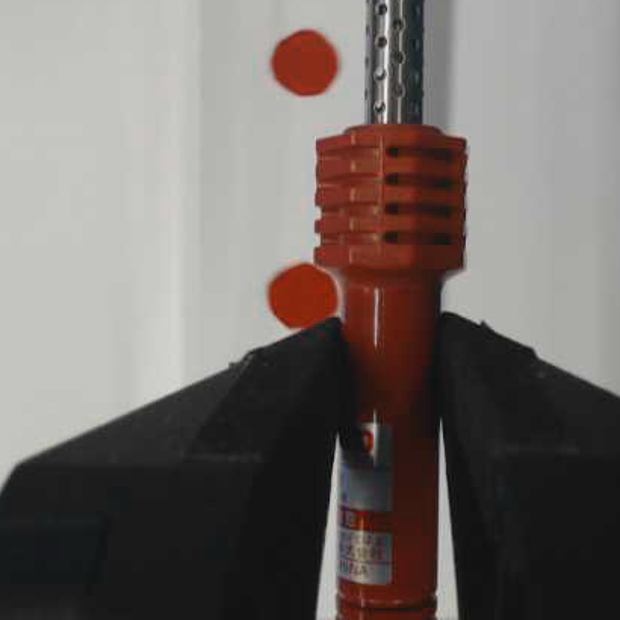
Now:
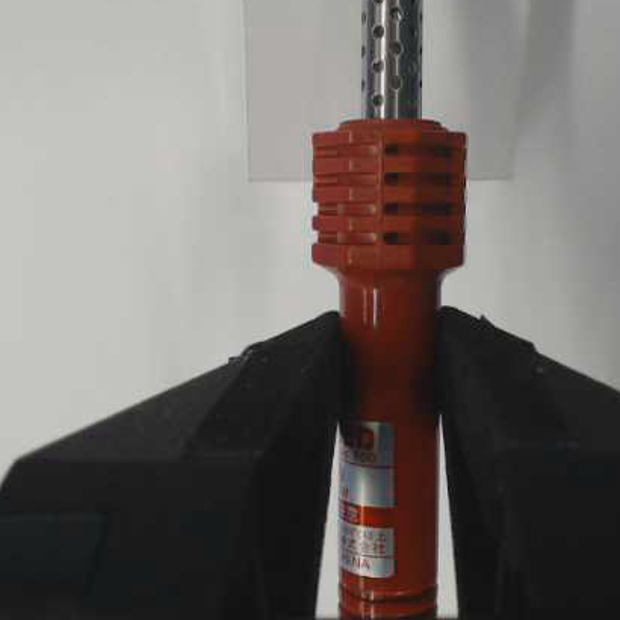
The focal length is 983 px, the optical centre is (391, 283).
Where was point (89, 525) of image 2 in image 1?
on the gripper
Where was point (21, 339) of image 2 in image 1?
hidden
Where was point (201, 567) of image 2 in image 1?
on the gripper
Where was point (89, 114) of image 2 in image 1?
[92, 364]
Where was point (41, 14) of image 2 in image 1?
[60, 292]
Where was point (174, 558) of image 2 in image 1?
on the gripper
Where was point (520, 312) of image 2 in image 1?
hidden
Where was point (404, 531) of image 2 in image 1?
moved
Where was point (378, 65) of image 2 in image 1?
moved
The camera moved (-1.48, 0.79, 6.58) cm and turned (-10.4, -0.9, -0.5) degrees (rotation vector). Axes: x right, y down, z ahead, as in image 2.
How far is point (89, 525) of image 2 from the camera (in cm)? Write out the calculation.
Same point in image 1: it moves with the camera, so can't triangulate
Depth by eye ≈ 7.4 cm
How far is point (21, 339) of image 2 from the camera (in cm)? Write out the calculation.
Same point in image 1: hidden, so can't triangulate
Depth by eye ≈ 23.0 cm
